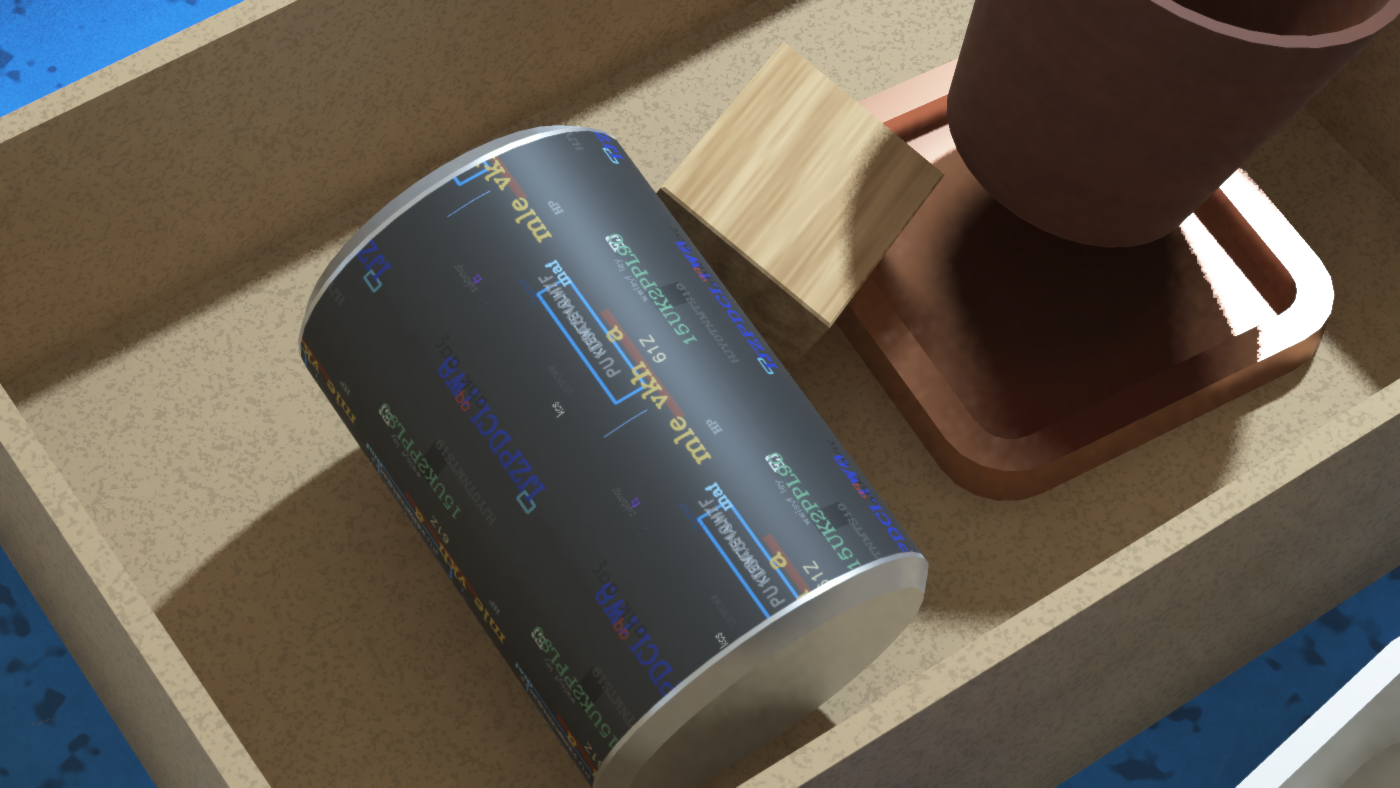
the spot at (353, 226) z distance from camera (centimetres) = 64.7
the spot at (265, 718) depth (centimetres) = 58.0
the block seen at (796, 200) depth from viewpoint (centimetres) = 59.9
the block seen at (796, 200) → the can seen at (607, 458) length (centimetres) = 9.8
the can seen at (607, 458) range from camera (centimetres) = 52.3
